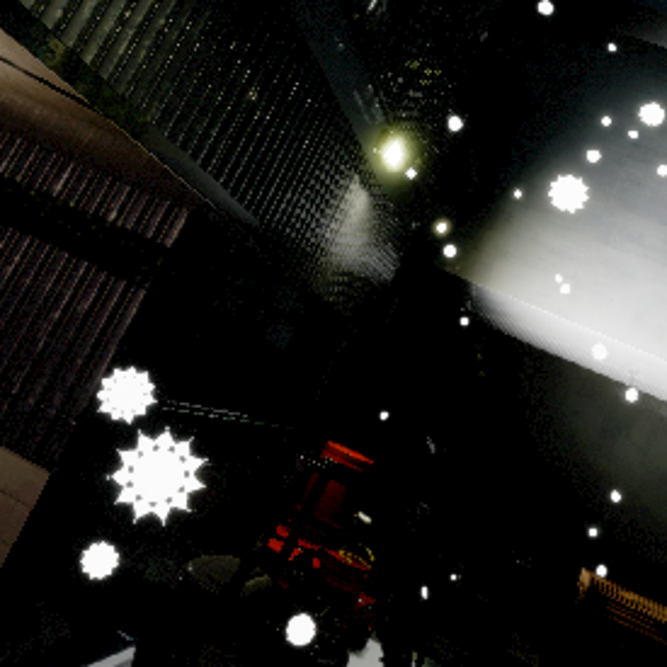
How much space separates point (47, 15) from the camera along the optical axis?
11.8ft

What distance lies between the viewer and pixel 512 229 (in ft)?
39.9

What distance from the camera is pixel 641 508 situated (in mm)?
14773

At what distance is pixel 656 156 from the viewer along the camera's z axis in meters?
11.8

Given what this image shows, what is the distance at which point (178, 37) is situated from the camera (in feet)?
14.7

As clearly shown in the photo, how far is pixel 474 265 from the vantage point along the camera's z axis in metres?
12.2

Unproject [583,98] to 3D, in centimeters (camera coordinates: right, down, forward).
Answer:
(421, -398, 1219)

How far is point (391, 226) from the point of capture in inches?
397

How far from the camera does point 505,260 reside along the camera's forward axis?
12.1m

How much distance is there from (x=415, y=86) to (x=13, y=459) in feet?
18.5

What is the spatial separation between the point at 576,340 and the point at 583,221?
7.34ft

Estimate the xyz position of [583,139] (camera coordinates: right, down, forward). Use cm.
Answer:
(415, -324, 1209)

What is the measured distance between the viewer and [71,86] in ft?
10.5

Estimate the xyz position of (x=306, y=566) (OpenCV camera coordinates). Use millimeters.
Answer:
(-157, 1752, 6440)

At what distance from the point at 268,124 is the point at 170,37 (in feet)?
5.07
